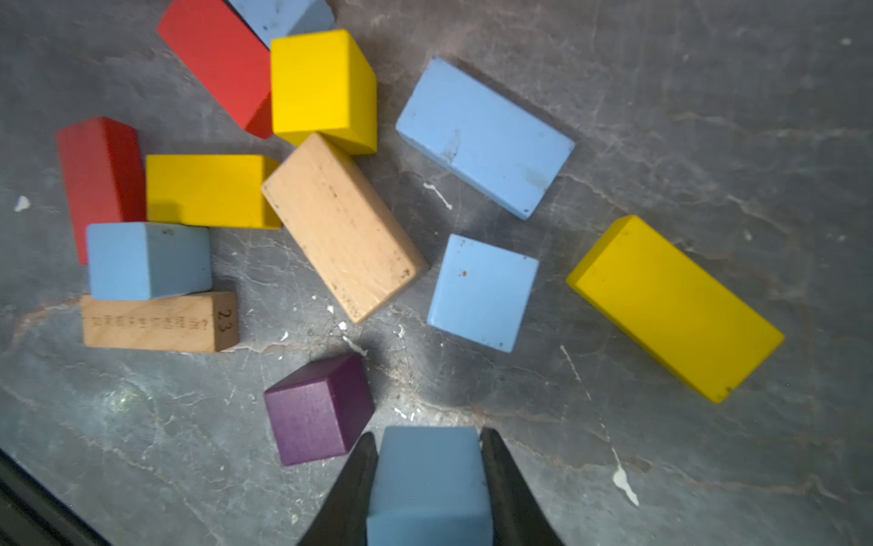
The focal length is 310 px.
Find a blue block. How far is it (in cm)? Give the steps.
Location: (428, 495)
Opposite edges: (372, 486), (486, 486)
Size in the image = 486 - 372 = 114 px
Physical size ≈ 2.8 cm
Distance = focal length * physical size / size in the image = 310 * 2.8 / 114 = 7.6 cm
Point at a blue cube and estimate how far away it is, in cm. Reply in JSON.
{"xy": [147, 260], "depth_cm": 12.2}
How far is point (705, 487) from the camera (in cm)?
11.9
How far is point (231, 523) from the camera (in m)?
0.159
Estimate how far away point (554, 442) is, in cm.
12.8
